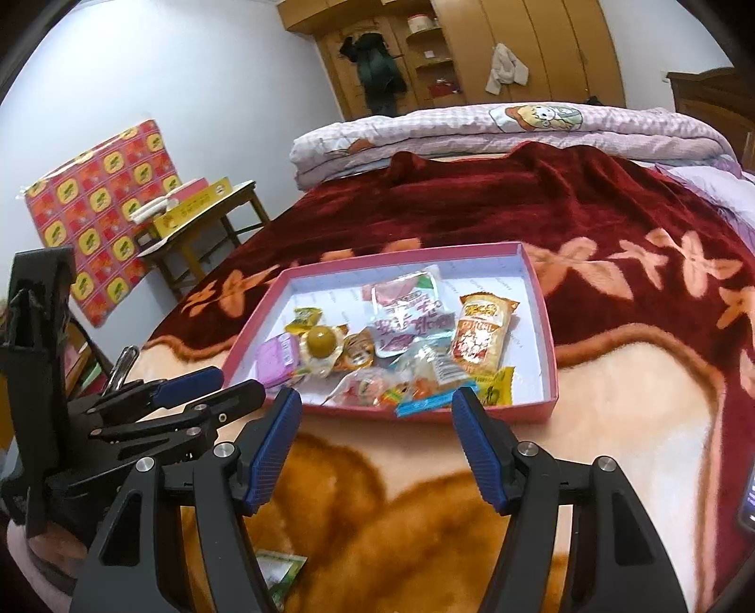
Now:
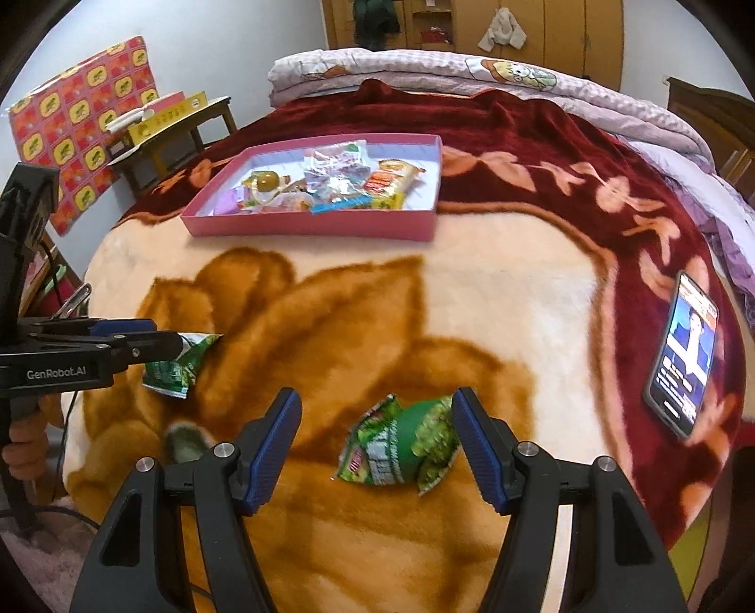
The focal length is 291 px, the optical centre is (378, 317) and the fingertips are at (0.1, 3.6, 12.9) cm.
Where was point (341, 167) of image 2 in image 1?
[417, 317]
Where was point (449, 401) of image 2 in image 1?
out of view
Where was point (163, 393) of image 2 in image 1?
out of view
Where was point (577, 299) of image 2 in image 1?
[693, 452]
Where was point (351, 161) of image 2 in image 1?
[427, 305]
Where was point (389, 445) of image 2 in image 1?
out of view
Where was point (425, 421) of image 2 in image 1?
out of view
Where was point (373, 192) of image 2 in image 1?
[469, 364]
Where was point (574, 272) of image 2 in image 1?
[691, 417]
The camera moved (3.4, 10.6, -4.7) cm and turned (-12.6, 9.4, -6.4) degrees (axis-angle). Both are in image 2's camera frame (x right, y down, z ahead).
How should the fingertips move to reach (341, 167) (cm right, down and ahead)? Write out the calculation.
Match in image 1: (417, 317)
Lens distortion: too large to triangulate
Depth: about 27.0 cm
Right of the camera: about -3.8 cm
Down from the camera: about -15.5 cm
Offset = (right, down, depth) - fingertips = (-3.8, -15.5, 27.0) - (0.1, 3.6, 12.9) = (-3.9, -19.1, 14.1) cm
Would the fingertips close on that exact spot? no
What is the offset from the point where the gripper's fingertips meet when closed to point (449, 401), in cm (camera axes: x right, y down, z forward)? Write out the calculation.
Match in image 1: out of view, so can't triangulate
Depth: about 13.2 cm
Right of the camera: about 3.4 cm
Down from the camera: about 4.0 cm
Offset = (right, down, depth) - fingertips = (3.4, 4.0, 13.2) - (0.1, 3.6, 12.9) = (3.3, 0.4, 0.3) cm
Would the fingertips close on that exact spot? maybe
